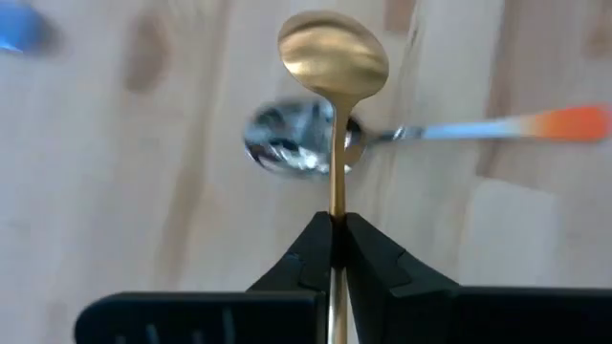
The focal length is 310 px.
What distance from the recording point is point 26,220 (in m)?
0.12

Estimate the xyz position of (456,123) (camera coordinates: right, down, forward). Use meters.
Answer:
(0.069, -0.023, 0.142)

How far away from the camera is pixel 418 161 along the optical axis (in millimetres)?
140

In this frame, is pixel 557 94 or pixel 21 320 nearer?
pixel 21 320

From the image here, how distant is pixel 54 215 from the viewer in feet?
0.41

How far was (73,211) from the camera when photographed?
0.13 metres

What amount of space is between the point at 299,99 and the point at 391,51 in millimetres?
49

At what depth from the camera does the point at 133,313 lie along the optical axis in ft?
0.11

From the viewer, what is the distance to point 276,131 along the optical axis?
0.13m

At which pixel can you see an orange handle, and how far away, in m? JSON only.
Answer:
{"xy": [568, 123], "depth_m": 0.147}

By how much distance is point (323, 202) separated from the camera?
0.446ft

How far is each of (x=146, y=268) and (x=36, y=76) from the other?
0.09 m

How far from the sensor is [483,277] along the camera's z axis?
142 mm

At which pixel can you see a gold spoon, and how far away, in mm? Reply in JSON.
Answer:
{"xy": [333, 53], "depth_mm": 99}

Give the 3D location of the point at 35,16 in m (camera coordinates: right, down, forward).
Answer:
(-0.111, -0.064, 0.125)

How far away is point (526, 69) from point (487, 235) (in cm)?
8.1

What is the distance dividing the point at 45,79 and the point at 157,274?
9.3 cm
